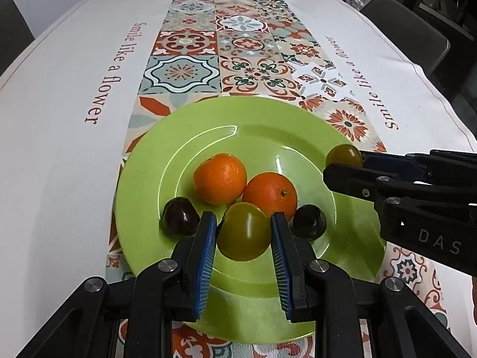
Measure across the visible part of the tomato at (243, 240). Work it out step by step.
Physical size: about 2.8 cm
Edge pixels: (237, 261), (254, 204)
Size in the image = sqrt((254 - 237)^2 + (261 - 204)^2) = 59 px
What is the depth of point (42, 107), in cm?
23.5
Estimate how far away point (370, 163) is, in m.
0.16
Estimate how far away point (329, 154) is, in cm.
16.8
